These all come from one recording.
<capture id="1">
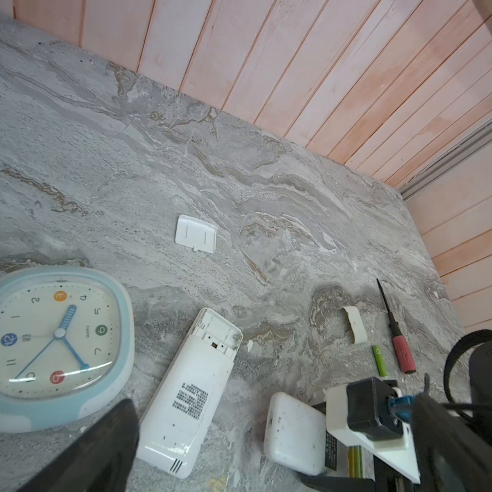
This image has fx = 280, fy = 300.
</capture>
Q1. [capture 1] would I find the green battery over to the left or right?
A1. Right

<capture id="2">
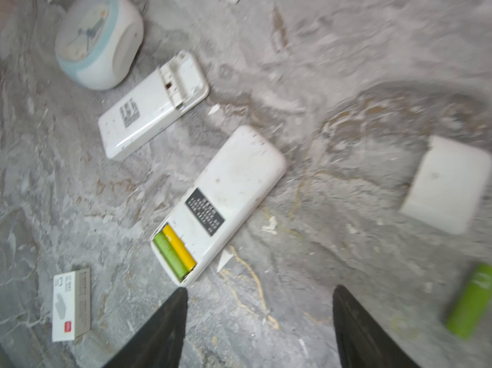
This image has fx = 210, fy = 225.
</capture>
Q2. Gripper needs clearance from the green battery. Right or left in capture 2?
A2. Left

